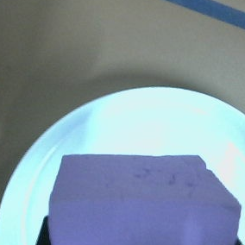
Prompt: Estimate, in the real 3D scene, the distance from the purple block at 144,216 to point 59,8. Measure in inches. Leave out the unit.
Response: 6

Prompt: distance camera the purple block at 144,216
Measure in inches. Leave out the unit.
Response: 5

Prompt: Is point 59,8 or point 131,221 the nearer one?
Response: point 131,221

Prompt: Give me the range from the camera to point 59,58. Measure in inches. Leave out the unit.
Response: 10

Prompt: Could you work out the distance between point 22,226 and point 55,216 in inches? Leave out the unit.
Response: 6

